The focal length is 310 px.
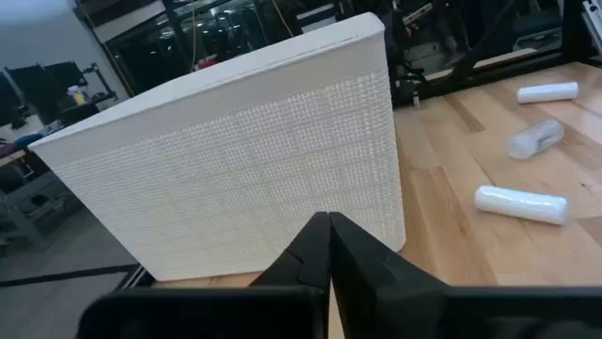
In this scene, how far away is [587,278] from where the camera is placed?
0.232 meters

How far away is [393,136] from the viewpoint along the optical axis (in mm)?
251

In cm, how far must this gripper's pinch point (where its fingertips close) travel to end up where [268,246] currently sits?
23.1

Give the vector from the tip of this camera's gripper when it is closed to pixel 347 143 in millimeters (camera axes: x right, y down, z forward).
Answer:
(26, -43, 140)

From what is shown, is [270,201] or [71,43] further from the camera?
[71,43]

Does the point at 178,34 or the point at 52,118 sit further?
the point at 178,34

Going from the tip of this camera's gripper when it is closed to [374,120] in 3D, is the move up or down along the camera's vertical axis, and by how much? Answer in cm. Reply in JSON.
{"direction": "up", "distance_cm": 6.0}

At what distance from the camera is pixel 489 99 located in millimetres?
575

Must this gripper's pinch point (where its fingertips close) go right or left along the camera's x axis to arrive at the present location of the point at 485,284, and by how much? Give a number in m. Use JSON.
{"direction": "right", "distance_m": 0.144}

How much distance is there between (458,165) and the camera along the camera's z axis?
0.421 m

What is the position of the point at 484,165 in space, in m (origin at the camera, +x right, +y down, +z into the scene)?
(0.241, -0.009, 0.401)

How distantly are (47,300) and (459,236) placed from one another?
270.6 cm

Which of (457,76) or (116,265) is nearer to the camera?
(457,76)

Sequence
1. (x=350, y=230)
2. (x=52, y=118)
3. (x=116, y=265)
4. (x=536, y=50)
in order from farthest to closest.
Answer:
(x=52, y=118) → (x=116, y=265) → (x=536, y=50) → (x=350, y=230)

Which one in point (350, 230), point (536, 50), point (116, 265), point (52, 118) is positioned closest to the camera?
point (350, 230)

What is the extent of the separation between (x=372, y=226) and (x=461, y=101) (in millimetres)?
451

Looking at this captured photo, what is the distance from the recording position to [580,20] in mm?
568

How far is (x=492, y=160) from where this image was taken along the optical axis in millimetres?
404

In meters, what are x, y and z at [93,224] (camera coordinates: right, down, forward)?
(-2.059, 0.512, 2.967)

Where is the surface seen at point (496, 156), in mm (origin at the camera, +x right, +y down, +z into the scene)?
(262, -21, 410)

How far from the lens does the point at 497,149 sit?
0.425m

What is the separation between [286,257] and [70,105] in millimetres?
4527

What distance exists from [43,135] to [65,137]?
375.5cm

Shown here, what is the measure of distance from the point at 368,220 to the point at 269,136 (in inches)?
4.84

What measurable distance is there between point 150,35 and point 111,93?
3.323 ft

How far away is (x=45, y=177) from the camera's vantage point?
117.52 inches

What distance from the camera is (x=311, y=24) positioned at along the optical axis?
2415 mm
